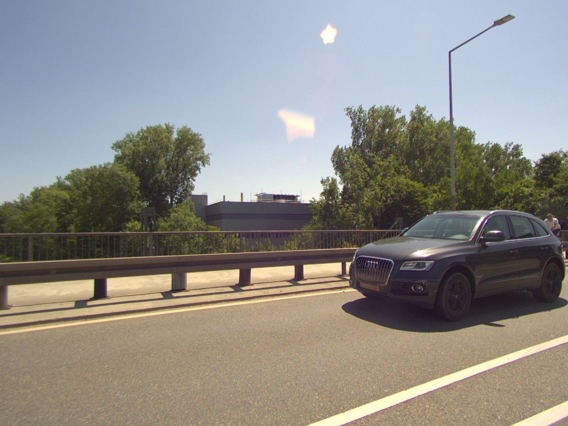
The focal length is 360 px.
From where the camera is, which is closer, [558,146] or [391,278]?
[391,278]

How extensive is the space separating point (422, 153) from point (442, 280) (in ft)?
225

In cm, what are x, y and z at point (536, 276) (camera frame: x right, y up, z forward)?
(460, -112, 651)

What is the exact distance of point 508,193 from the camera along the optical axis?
130 ft

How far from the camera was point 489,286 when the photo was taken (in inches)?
231

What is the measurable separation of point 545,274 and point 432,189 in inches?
1693

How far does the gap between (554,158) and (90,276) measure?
40.0 m

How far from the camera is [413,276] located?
5617 millimetres

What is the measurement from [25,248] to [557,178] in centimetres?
3725

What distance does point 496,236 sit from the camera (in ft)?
19.6

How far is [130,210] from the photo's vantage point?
7843cm

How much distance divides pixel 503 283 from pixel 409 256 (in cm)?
190

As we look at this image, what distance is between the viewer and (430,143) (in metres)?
68.3

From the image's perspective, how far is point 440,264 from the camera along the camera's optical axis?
536cm

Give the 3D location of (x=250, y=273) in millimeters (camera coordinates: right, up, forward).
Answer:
(-810, -1407, 8657)

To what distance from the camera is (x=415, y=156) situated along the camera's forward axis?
6896 cm

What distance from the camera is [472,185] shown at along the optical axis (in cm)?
4441

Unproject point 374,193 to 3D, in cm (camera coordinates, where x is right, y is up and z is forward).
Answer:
(1202, 248, 4776)

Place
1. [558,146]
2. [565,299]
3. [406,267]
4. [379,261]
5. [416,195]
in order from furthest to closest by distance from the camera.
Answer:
[416,195] > [558,146] > [565,299] > [379,261] > [406,267]

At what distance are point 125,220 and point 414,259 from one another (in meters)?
77.7

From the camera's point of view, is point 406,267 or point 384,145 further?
point 384,145

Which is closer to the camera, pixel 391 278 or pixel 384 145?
pixel 391 278

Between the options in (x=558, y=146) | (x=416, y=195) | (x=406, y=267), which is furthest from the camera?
(x=416, y=195)
